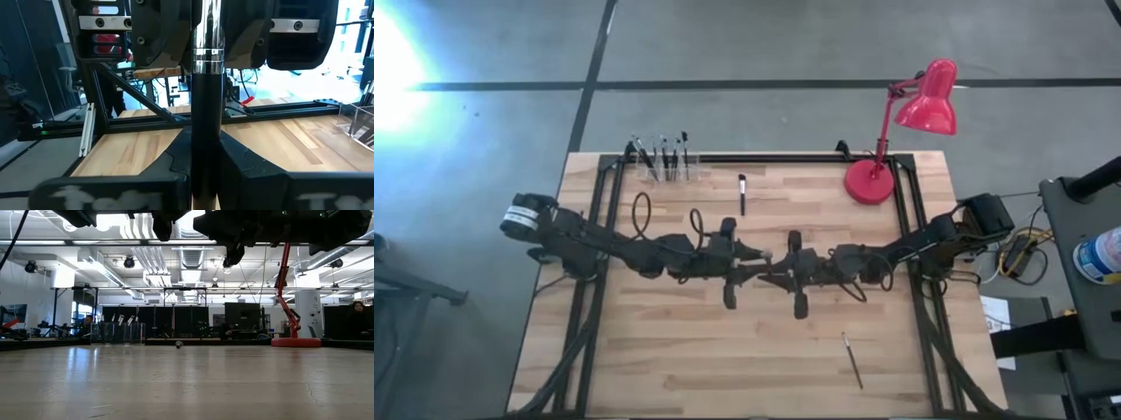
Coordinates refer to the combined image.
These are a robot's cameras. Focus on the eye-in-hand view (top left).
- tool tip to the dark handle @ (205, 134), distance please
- 2.6 cm
